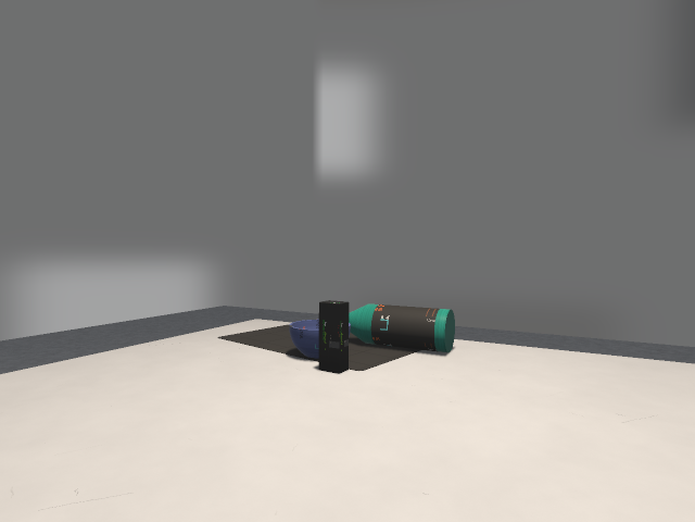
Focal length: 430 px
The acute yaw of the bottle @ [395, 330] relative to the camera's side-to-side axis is 27°.
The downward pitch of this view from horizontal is 2°.
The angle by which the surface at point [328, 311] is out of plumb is 0°.
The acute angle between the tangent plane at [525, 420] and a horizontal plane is 0°.
